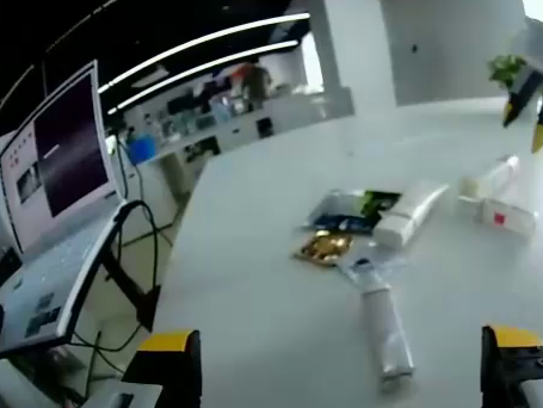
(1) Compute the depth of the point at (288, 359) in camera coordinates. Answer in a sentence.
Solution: The camera is 194 mm from the point at (288, 359).
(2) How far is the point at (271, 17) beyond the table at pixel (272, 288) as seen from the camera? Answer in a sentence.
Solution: The point at (271, 17) is farther by 3296 mm.
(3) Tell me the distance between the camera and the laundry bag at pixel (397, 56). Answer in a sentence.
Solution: I can't see the laundry bag here.
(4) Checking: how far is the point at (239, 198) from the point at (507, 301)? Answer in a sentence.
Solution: My estimate is 522 mm.
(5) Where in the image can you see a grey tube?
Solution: (382, 333)
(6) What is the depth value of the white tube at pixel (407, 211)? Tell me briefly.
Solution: 277 mm or so.
